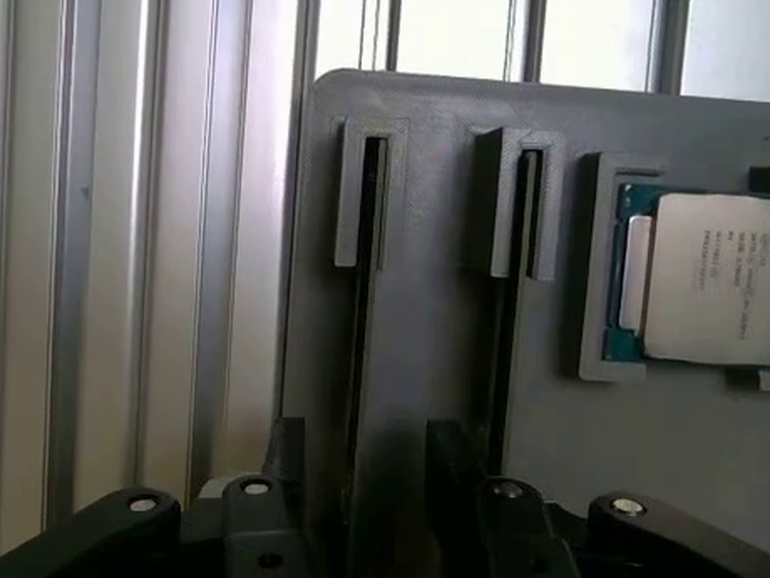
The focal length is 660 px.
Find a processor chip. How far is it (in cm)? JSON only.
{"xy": [725, 250], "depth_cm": 16.2}
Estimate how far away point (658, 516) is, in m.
0.099
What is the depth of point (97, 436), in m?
0.185
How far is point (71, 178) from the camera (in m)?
0.182
